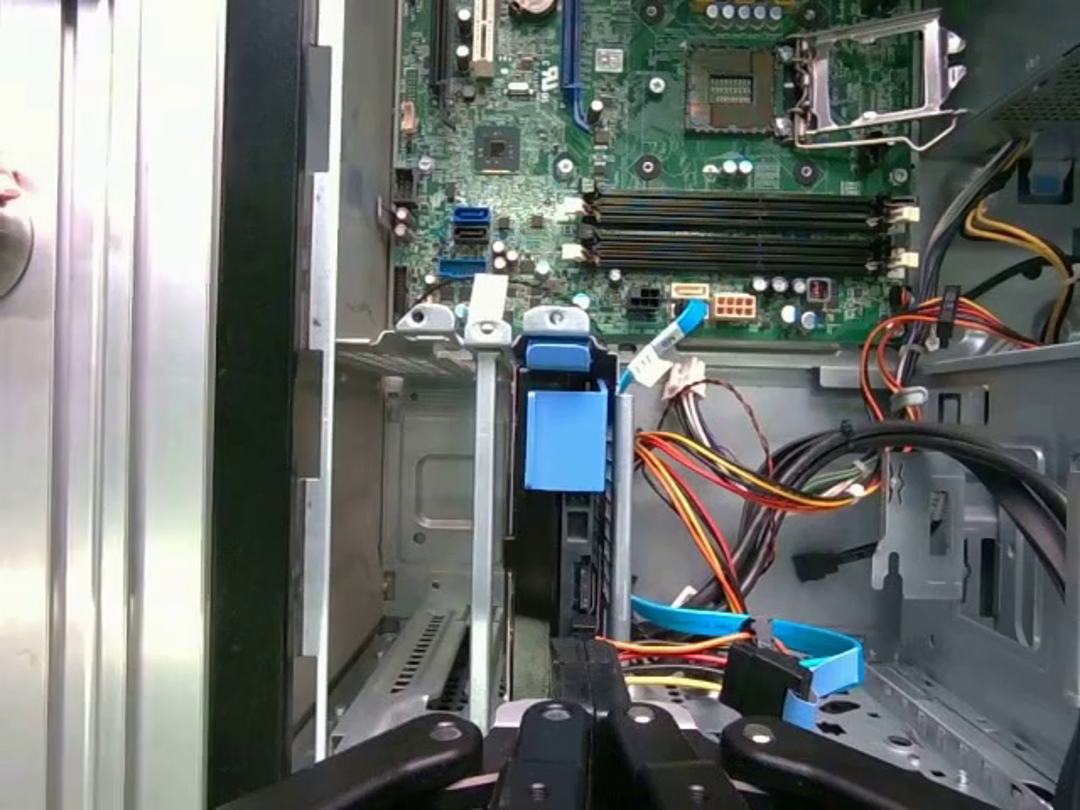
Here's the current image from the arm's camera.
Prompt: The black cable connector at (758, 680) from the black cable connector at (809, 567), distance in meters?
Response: That's roughly 0.216 m.

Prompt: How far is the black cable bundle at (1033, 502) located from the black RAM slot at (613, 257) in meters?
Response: 0.188 m or so.

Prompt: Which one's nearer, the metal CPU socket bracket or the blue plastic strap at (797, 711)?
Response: The blue plastic strap is nearer.

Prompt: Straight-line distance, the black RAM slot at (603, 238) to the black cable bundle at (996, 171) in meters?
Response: Straight line: 0.179 m.

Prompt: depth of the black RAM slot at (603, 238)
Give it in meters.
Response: 0.310 m.

